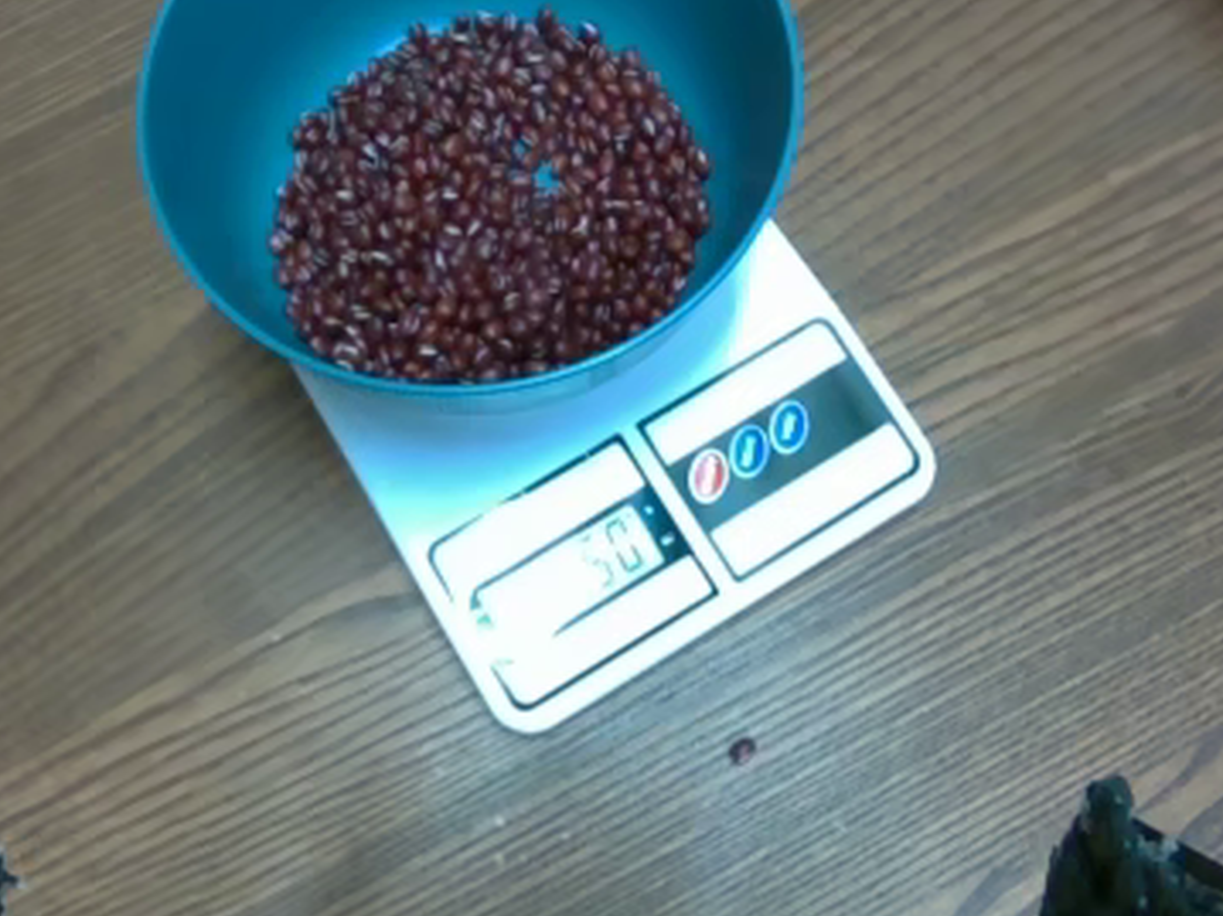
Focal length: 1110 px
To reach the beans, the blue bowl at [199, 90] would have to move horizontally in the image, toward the right.
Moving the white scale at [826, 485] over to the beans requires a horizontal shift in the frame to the left.
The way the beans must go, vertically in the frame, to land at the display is down.
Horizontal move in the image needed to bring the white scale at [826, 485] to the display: left.
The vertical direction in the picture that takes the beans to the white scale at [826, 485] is down.
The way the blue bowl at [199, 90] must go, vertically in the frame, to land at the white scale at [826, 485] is down.
